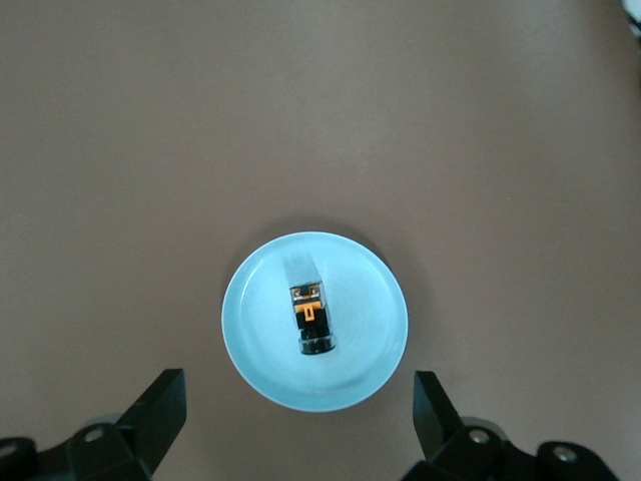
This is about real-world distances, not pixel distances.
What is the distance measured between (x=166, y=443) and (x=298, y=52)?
35.3cm

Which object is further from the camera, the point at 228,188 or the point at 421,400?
the point at 228,188

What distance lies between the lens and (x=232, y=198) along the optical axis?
15.63 inches

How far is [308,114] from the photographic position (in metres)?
0.382

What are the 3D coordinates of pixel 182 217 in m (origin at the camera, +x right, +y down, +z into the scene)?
(-0.146, -0.028, 0.403)

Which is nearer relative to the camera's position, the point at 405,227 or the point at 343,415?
the point at 405,227

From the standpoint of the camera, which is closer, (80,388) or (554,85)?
(554,85)

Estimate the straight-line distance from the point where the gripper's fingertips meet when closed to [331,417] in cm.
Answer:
28.4

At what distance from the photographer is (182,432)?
431 mm

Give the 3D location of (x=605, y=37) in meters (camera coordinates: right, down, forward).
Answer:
(0.261, -0.192, 0.357)

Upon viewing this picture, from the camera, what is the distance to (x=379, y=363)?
395 mm

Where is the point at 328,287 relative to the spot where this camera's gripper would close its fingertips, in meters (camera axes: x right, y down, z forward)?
(0.015, -0.019, 0.231)

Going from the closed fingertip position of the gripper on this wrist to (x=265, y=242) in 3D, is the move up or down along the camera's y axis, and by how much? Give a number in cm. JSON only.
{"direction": "up", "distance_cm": 6.5}

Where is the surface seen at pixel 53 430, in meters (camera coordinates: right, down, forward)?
(-0.309, 0.213, 0.441)

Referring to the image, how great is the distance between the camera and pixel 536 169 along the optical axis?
37.4 centimetres

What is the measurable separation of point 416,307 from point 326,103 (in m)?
0.223

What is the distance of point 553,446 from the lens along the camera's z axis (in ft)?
0.324

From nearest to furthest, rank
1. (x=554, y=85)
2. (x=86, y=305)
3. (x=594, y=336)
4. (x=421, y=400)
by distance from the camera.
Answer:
(x=421, y=400) → (x=554, y=85) → (x=594, y=336) → (x=86, y=305)

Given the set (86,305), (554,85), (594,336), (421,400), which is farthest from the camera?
(86,305)

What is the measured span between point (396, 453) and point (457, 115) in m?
0.357

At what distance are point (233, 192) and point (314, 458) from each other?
0.988 feet

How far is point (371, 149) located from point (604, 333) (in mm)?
299

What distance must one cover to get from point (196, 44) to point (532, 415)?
20.09 inches

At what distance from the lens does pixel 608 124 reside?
365 millimetres

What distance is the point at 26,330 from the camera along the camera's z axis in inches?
16.87

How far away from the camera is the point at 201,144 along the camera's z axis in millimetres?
392

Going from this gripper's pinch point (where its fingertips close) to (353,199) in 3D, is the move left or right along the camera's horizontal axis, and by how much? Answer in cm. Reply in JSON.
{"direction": "right", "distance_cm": 4.0}
